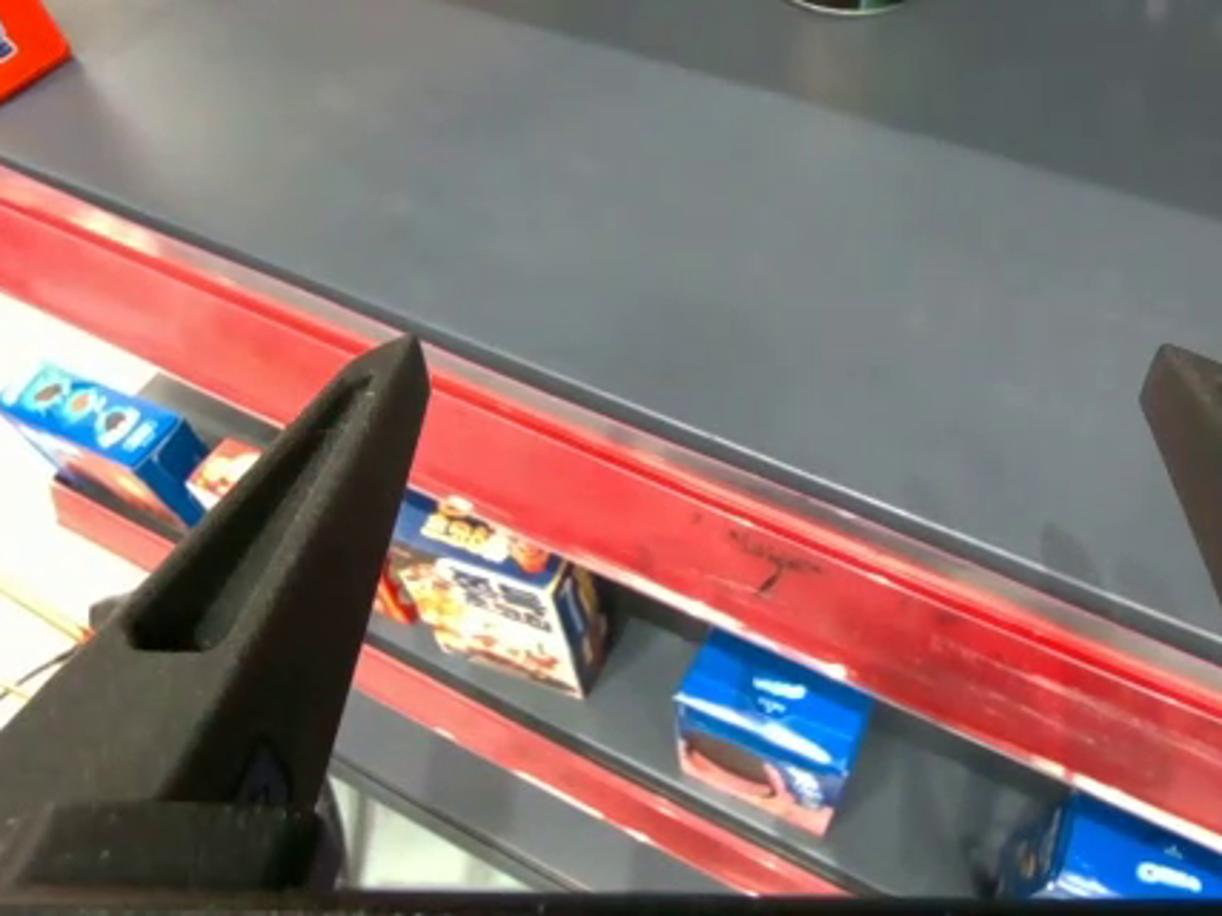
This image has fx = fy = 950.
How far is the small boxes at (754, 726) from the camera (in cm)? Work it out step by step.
Real span ~ 8.8 cm
Edge pixels: (680, 692), (855, 772)
Apparent span = sqrt((855 - 680)**2 + (772 - 692)**2) = 192 px
Depth = focal length * real span / apparent span = 950 * 8.8 / 192 = 43.5 cm
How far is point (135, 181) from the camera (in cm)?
32.0
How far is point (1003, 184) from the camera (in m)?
0.331
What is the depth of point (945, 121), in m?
0.349
